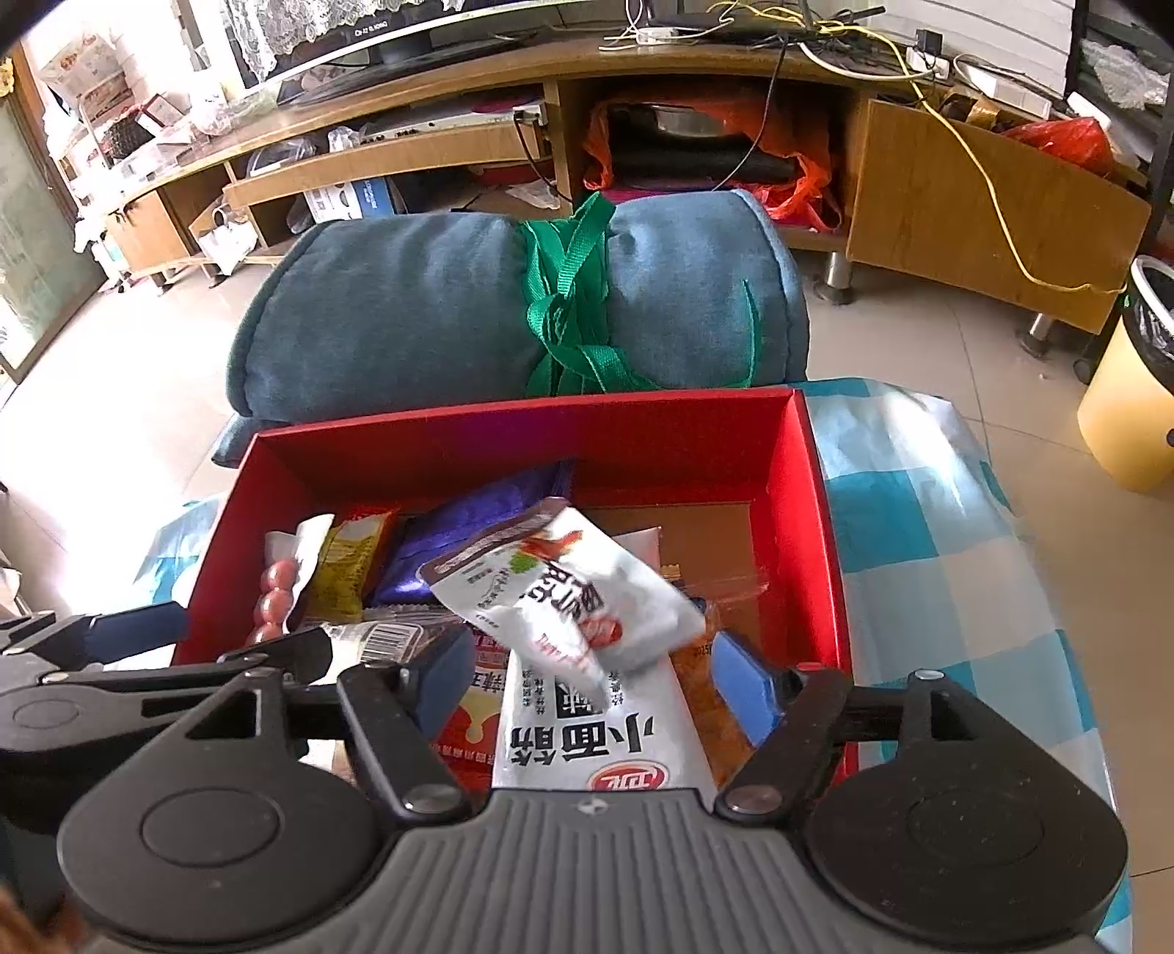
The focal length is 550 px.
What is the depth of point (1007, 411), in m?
0.621
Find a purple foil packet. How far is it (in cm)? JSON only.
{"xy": [438, 531], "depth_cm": 25.2}
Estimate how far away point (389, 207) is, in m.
0.824
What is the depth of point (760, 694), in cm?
10.4
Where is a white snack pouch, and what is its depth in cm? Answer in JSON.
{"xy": [544, 581], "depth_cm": 18.2}
